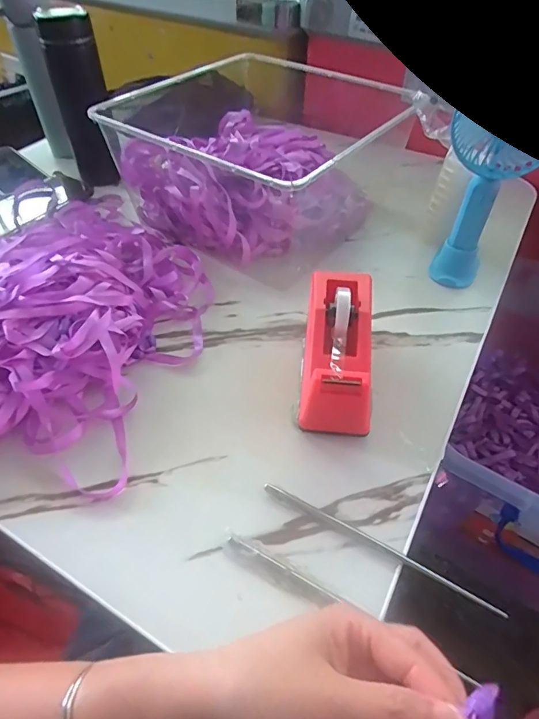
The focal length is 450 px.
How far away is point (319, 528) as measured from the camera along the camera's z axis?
1.138 ft

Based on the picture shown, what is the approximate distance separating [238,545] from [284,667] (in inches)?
5.18

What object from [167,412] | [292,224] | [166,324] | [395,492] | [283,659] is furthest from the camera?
[292,224]

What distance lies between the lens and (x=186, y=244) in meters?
0.584

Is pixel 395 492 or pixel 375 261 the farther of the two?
pixel 375 261

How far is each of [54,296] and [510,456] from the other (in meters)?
0.622

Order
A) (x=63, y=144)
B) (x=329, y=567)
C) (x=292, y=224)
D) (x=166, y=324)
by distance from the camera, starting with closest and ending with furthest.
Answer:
1. (x=329, y=567)
2. (x=166, y=324)
3. (x=292, y=224)
4. (x=63, y=144)

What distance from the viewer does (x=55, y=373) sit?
1.297ft

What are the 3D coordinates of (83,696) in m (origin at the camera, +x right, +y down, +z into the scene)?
(-0.090, 0.164, 0.221)

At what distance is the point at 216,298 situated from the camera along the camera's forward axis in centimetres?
52.2

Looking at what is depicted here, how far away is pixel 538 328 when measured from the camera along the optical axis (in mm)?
822

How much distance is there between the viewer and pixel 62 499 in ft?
1.179

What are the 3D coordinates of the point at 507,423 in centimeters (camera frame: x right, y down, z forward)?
(36.2, 9.7, 69.4)

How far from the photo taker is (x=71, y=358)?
0.400 metres

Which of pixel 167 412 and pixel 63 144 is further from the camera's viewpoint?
pixel 63 144

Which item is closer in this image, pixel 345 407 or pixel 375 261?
pixel 345 407

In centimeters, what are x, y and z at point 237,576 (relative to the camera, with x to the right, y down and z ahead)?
(-2.3, 15.4, 32.1)

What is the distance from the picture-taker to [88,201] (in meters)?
0.648

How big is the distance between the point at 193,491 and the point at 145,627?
9.8 cm

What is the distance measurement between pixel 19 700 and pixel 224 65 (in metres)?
0.713

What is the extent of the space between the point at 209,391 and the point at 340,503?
0.159 m

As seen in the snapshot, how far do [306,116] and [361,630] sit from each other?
0.887m

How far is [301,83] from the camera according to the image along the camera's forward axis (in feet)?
2.748
